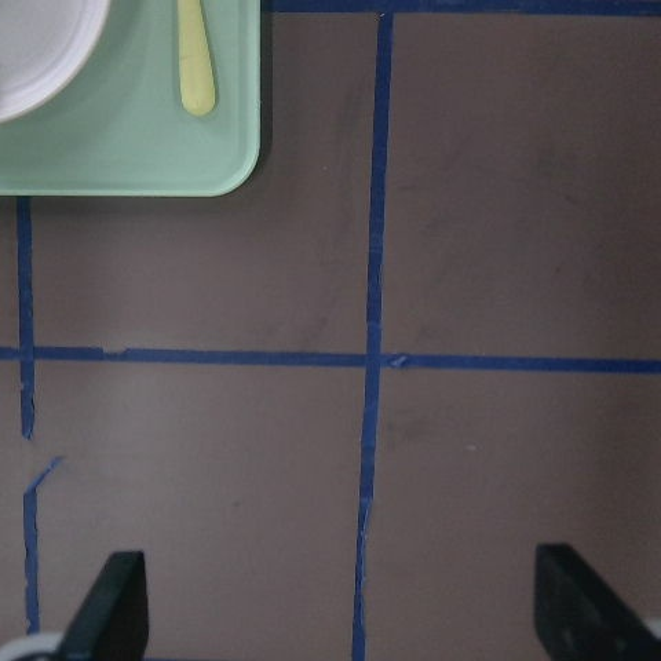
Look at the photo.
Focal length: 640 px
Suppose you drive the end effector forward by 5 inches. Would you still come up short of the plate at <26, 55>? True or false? True
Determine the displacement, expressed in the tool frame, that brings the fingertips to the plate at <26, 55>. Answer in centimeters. You'd move 18.5 centimeters to the left, 21.0 centimeters up and 27.6 centimeters forward.
